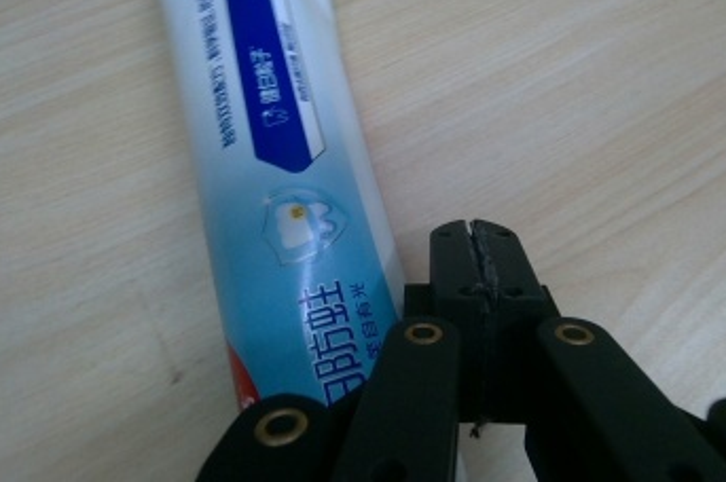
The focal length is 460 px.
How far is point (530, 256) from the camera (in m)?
0.13
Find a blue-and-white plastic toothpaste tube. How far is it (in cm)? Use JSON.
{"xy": [305, 269], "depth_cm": 10.0}
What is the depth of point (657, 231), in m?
0.14
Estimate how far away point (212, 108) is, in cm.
11.1
